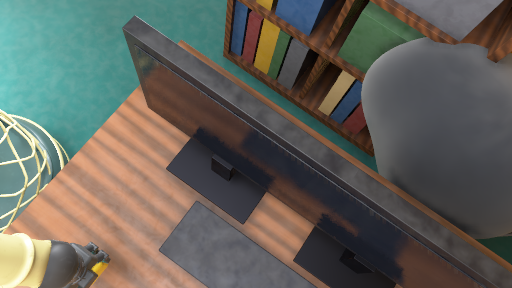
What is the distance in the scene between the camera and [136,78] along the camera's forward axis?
6.593 feet

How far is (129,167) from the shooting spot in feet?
3.685

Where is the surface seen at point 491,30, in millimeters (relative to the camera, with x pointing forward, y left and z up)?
(1224, -697, 336)

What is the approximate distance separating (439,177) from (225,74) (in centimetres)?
67.1

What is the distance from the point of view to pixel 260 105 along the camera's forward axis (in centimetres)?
71.0

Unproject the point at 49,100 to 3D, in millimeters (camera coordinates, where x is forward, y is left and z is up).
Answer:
(1924, 961, 202)

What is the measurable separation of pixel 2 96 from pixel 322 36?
1.470m

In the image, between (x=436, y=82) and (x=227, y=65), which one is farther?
(x=227, y=65)

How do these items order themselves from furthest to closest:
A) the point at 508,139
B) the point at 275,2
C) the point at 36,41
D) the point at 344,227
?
the point at 36,41 > the point at 275,2 > the point at 508,139 > the point at 344,227

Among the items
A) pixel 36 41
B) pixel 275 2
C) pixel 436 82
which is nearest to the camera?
pixel 436 82

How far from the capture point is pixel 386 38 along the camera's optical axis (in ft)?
4.454

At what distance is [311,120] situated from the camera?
204.5 cm

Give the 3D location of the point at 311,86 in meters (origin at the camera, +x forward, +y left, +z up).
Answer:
(2.002, -0.269, 0.278)

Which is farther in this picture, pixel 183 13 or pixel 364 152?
pixel 183 13

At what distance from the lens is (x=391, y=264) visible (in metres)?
0.877

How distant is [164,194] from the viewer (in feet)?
3.645

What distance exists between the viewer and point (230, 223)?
1106mm

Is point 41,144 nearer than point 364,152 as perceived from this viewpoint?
Yes

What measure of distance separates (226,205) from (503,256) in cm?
153.1

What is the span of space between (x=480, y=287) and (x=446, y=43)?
76.2cm

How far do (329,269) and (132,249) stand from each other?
0.513m

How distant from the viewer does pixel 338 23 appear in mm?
1436

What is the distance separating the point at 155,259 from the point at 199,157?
29.0 centimetres
